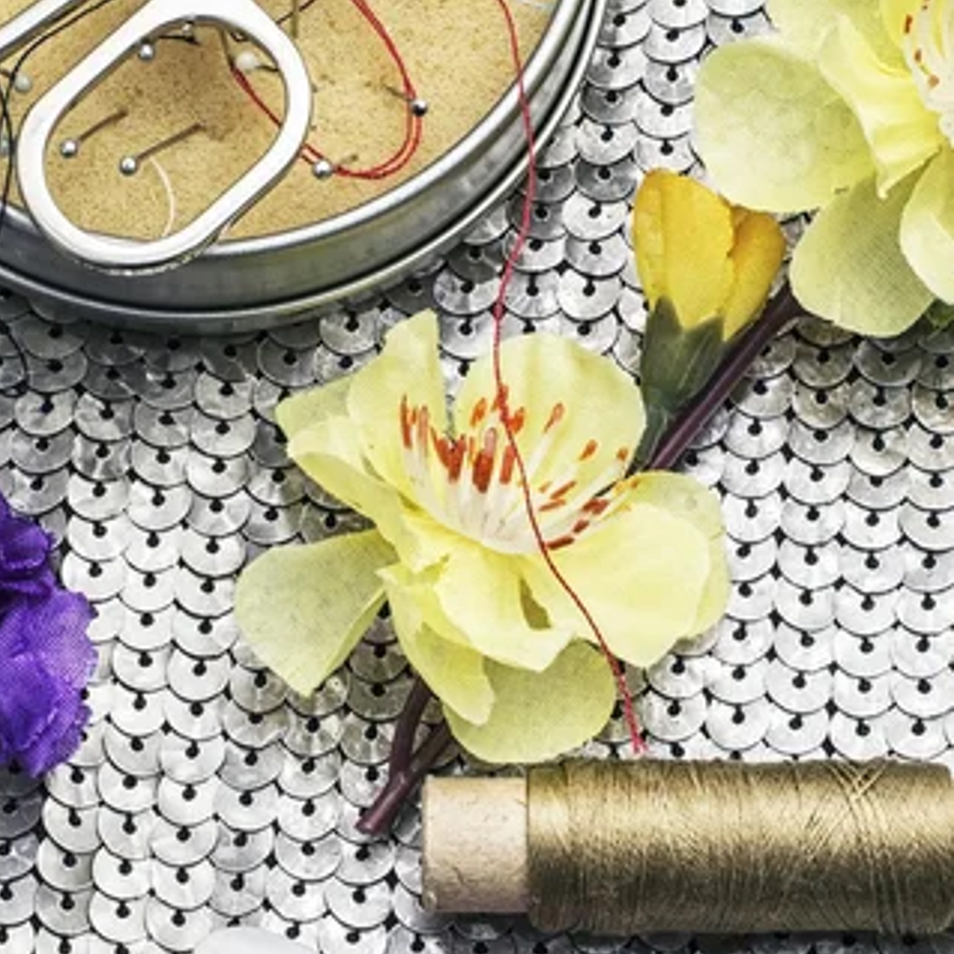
Q: is the yellow flower petal seen at [632, 581] thinner than 3.8 centimetres across
A: Yes.
Q: How wide do my fingers need to spread to hold the yellow flower seen at [488, 542]? No need to be exact.
A: 4 centimetres.
Q: In three-dimensional space, how far apart are the scissor handle ring seen at [49, 4] and the yellow flower petal seen at [632, 581]? No need to be exact.
A: 7 centimetres.
